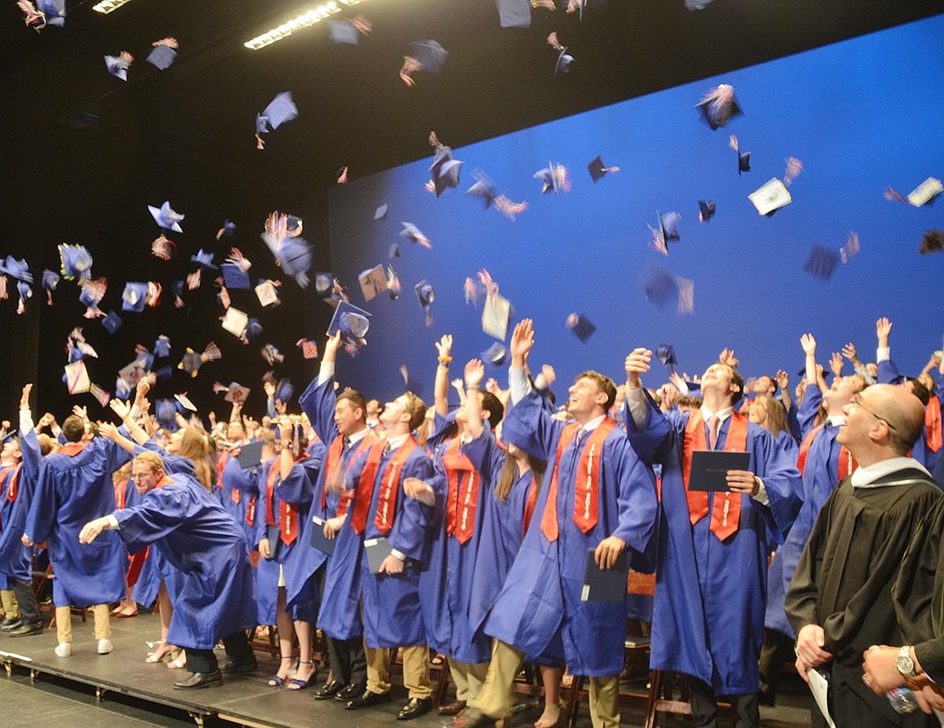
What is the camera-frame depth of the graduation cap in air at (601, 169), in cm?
850.0
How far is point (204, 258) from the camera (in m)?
12.031
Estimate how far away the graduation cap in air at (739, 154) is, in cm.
763.7
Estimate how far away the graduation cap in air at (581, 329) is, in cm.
706.2
